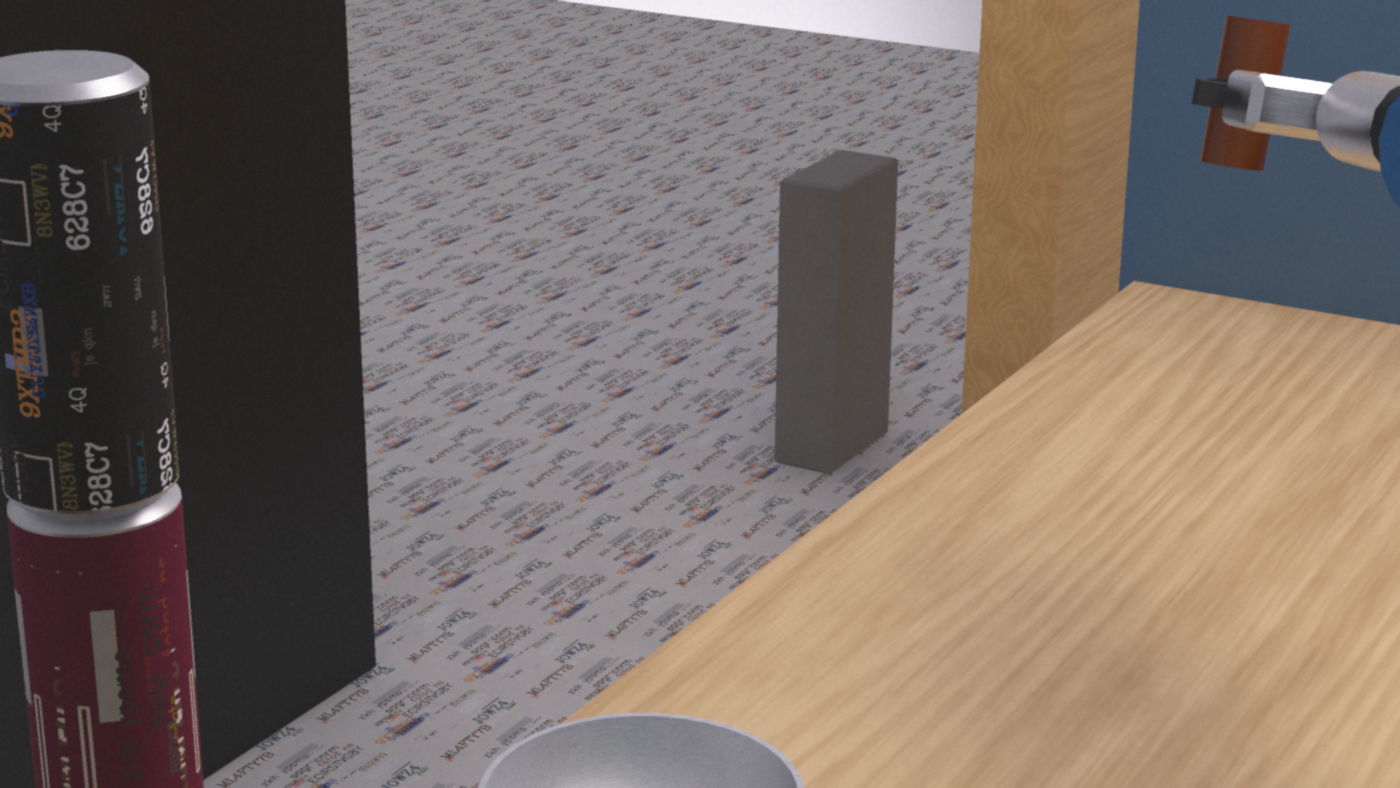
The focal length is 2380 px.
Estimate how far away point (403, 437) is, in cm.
340.7
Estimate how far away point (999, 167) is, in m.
2.37
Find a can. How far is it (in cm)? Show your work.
Pixel: (82, 290)
Opposite edges: (89, 51), (89, 520)
Span in the image = 520 − 51 = 469 px
Real span ≈ 13.9 cm
Depth = focal length × real span / span in the image = 2380 × 13.9 / 469 = 70.5 cm
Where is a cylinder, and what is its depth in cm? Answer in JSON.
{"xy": [1246, 54], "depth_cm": 121.7}
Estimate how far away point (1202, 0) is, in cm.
175.4
